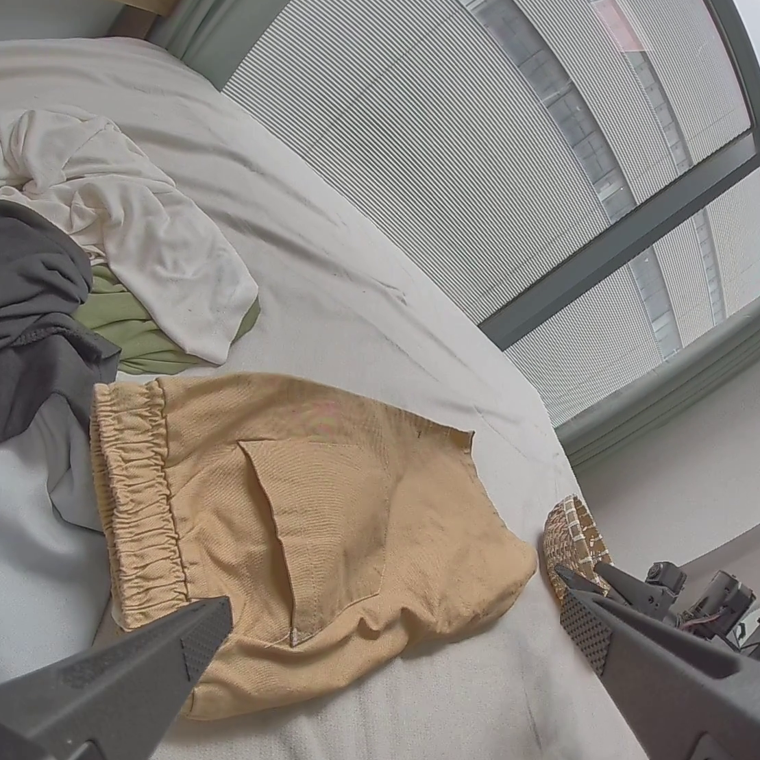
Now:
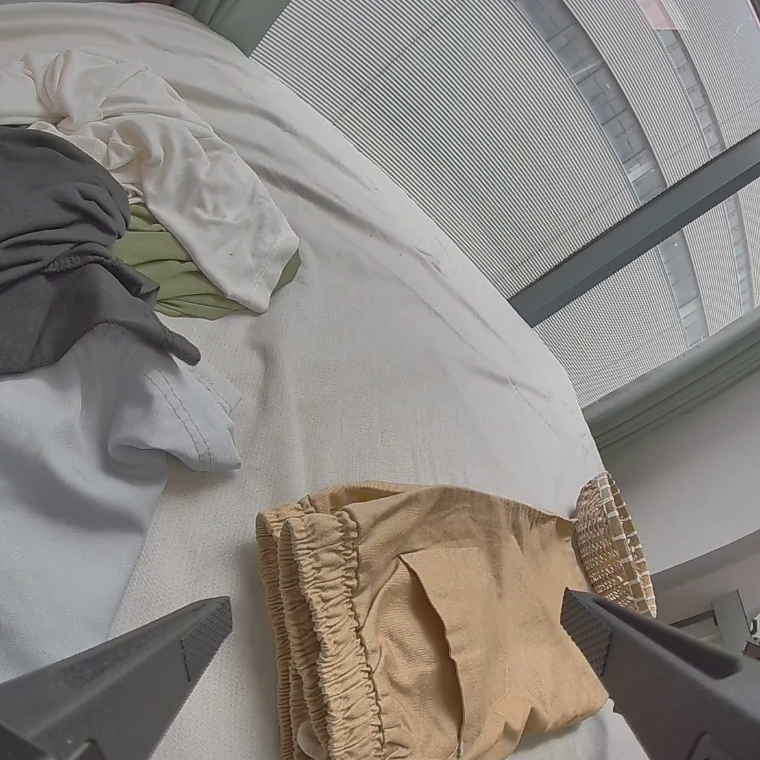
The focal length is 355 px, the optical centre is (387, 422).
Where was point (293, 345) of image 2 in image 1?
hidden
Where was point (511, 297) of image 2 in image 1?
[483, 321]
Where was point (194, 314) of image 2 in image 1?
[155, 371]
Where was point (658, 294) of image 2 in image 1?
[631, 309]
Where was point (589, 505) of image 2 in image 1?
[556, 529]
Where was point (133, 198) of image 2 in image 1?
[95, 259]
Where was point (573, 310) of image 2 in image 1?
[543, 332]
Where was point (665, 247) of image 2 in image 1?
[636, 263]
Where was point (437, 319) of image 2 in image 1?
[400, 353]
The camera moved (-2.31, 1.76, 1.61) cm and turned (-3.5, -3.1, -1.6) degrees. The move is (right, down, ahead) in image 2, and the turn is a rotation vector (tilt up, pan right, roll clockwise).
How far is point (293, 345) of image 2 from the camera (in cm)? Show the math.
In image 1: hidden, so can't triangulate
Depth ≈ 27.7 cm
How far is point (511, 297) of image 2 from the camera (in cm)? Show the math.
In image 1: (483, 321)
Lens distortion: too large to triangulate
Depth ≈ 140.6 cm
